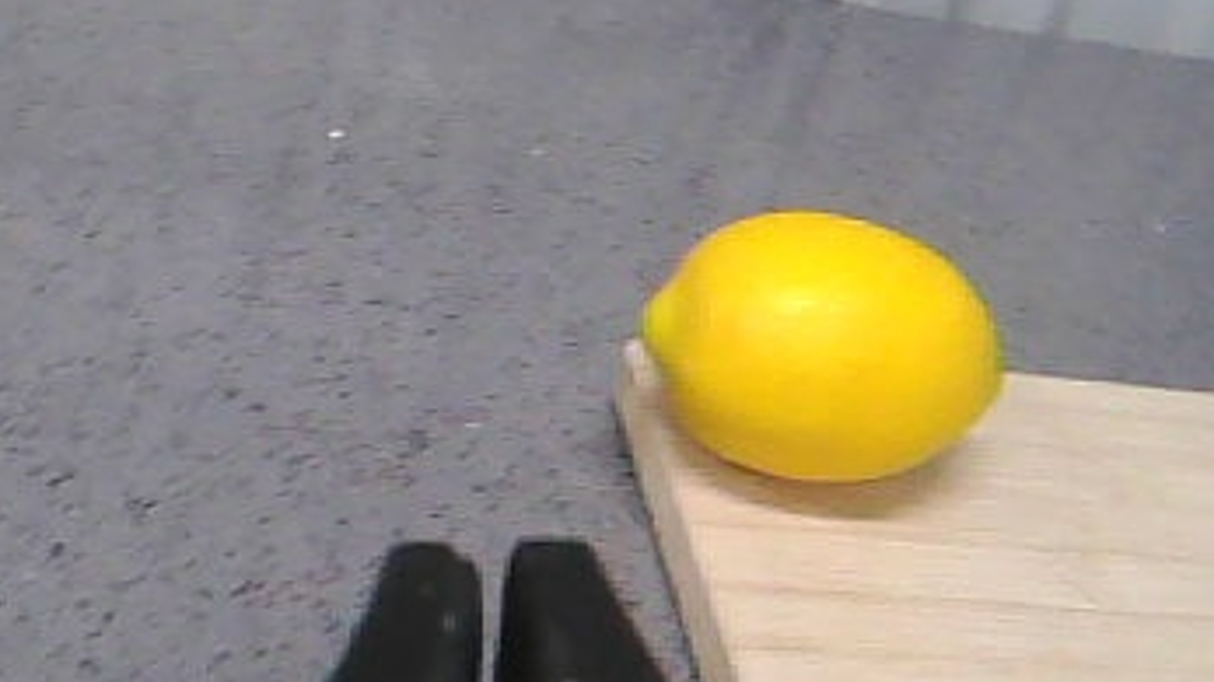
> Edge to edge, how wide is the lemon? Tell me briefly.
Looks like 8.4 centimeters.
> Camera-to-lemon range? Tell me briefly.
Looks like 39.6 centimeters.
